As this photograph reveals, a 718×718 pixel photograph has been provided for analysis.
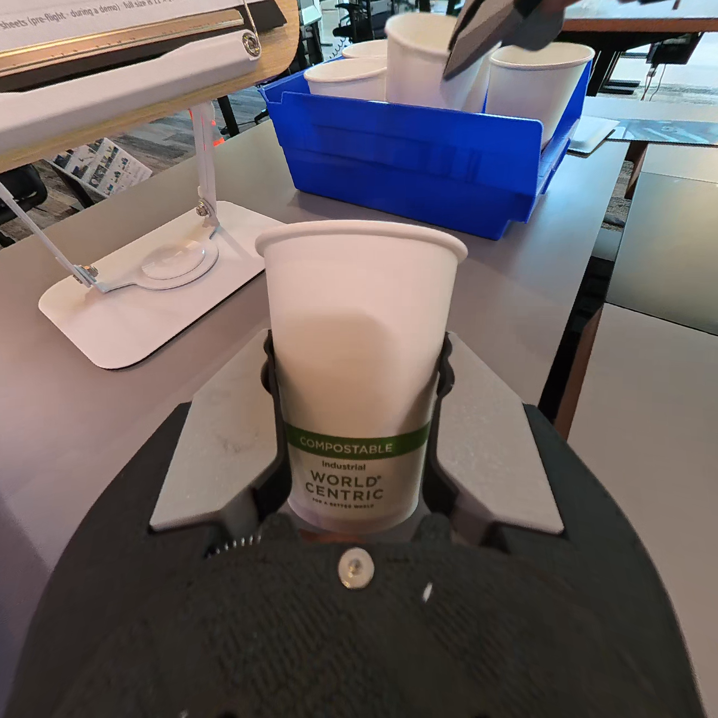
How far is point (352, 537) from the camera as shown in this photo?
0.521ft

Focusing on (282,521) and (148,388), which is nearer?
(282,521)

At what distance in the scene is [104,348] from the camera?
0.817 ft

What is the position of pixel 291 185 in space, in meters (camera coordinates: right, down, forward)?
(-0.091, -0.234, 0.406)

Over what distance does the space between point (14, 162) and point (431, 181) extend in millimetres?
289

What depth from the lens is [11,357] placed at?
0.835ft

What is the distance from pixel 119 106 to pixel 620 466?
1.129ft

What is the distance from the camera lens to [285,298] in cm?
10.2

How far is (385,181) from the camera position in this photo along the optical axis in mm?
316

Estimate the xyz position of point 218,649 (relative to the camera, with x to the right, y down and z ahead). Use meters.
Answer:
(-0.019, 0.040, 0.041)

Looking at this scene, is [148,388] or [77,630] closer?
[77,630]

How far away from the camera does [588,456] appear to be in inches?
6.93

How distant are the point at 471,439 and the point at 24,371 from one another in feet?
1.127

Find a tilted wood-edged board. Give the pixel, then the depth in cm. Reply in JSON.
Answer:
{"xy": [272, 54], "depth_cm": 22.8}

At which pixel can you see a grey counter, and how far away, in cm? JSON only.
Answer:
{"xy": [505, 310], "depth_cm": 24.7}

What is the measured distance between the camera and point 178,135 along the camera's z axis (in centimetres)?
282.3

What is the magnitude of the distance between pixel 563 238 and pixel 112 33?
368 mm

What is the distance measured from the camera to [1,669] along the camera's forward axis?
0.139m

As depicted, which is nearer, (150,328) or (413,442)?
(413,442)
